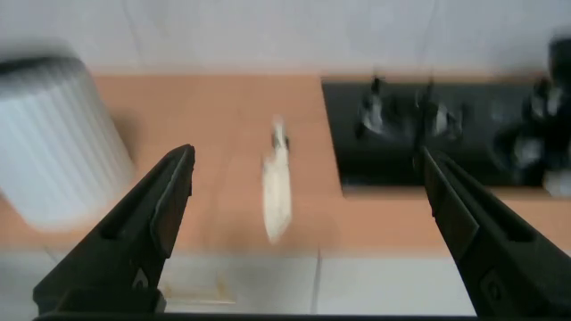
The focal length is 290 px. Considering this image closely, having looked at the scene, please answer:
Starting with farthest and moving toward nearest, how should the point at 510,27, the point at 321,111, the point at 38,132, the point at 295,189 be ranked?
1. the point at 510,27
2. the point at 321,111
3. the point at 295,189
4. the point at 38,132

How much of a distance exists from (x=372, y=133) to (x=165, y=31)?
63.0 cm

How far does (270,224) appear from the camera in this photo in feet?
1.272

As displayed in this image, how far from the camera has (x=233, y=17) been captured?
77.4 cm

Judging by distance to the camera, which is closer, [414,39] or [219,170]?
[219,170]

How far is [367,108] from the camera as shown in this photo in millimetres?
605

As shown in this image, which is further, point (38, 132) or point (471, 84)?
point (471, 84)

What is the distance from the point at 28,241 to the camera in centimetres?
37.8

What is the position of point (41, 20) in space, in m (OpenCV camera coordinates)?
(-0.651, -0.371, 0.780)

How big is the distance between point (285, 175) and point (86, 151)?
0.275 metres

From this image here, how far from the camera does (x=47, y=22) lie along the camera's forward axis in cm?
78.4

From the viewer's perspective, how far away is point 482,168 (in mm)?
482

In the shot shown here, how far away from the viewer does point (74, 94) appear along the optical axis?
35.3 centimetres

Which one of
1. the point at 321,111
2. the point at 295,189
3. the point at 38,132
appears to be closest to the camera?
the point at 38,132

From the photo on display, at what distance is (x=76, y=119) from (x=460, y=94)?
2.388 feet

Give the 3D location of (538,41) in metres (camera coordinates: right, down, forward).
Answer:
(0.728, -0.332, 0.824)

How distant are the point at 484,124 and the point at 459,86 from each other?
0.152 metres

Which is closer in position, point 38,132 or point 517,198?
point 38,132

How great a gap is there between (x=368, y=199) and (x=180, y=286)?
0.324m

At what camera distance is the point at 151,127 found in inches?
22.21

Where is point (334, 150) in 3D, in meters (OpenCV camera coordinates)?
(0.087, -0.014, 0.504)

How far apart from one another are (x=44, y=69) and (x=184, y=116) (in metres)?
0.267

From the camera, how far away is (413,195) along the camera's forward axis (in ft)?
1.408
